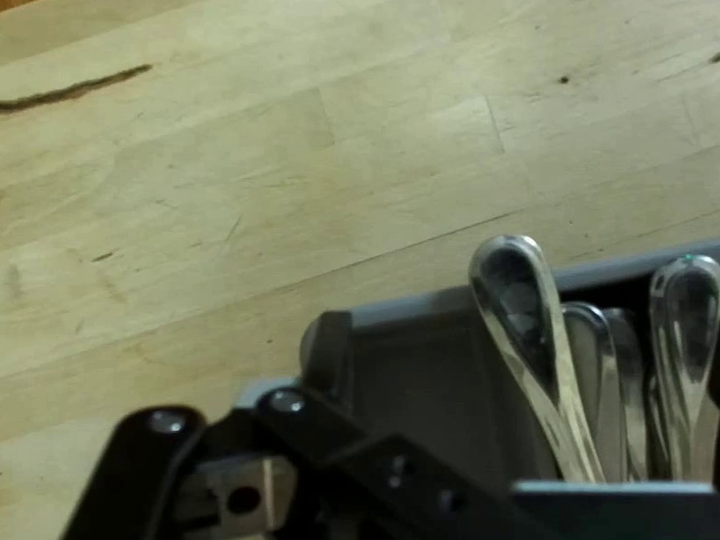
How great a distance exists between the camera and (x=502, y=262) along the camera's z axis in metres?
0.203

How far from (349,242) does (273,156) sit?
0.044 m

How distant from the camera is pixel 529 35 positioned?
0.253 metres

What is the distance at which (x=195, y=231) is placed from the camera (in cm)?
26.1

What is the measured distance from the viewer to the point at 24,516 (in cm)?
26.0

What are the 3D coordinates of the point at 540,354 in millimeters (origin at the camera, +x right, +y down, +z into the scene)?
(55, 26, 200)

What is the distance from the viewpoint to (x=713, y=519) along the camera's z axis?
8.8 cm

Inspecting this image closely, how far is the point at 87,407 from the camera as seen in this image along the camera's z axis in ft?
0.855

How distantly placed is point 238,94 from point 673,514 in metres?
0.219

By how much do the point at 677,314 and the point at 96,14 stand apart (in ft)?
0.786

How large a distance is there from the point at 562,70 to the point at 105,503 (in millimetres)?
222

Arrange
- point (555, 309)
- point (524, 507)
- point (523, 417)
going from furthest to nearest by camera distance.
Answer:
point (523, 417) > point (555, 309) > point (524, 507)

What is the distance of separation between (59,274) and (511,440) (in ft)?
0.593

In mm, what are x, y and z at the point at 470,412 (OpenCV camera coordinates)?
(41, 52, 244)

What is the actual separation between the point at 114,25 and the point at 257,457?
0.214 meters

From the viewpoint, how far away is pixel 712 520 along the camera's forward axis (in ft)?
0.286

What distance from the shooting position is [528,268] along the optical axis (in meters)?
0.201

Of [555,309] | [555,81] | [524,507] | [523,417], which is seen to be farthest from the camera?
[555,81]

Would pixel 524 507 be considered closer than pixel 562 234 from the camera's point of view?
Yes

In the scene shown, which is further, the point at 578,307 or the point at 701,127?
the point at 701,127

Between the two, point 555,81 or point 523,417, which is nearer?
point 523,417

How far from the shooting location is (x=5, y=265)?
0.874 ft

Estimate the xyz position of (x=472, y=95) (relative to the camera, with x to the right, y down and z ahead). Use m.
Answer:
(0.043, -0.067, 0.254)
